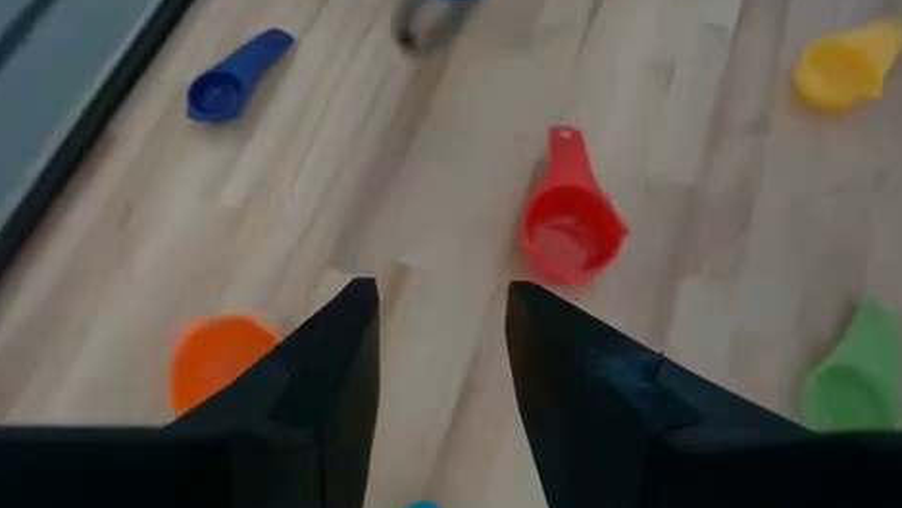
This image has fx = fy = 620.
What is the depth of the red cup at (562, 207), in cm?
48.1
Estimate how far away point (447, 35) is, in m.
0.62
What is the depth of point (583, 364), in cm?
7.5
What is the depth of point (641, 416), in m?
0.06
